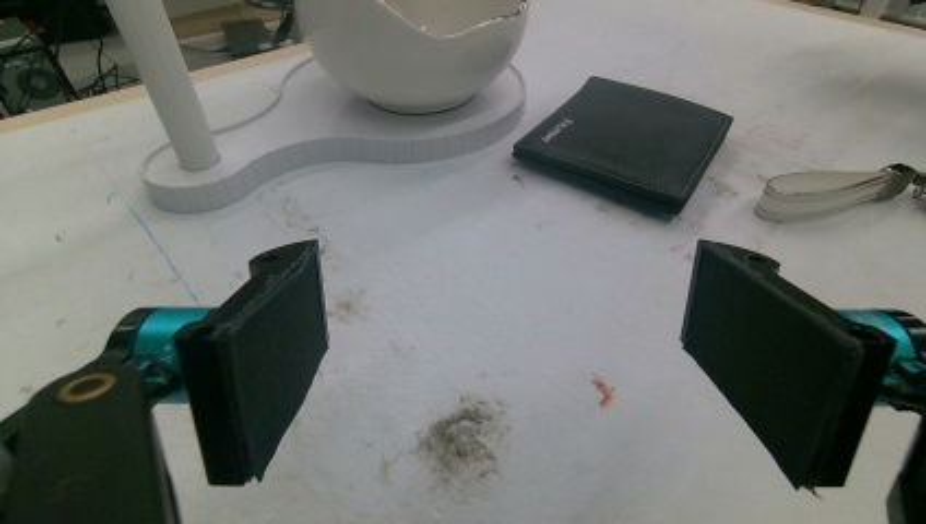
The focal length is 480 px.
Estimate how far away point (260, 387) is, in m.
0.077
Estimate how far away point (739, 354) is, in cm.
8.8
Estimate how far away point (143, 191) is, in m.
0.257
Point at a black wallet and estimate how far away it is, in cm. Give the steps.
Pixel: (627, 136)
Edge pixels: (556, 113), (706, 165)
Apparent size = √((706 - 556)² + (165 - 113)²) = 159 px
Actual size ≈ 9.5 cm
Depth = focal length · actual size / apparent size = 480 · 9.5 / 159 = 28.7 cm
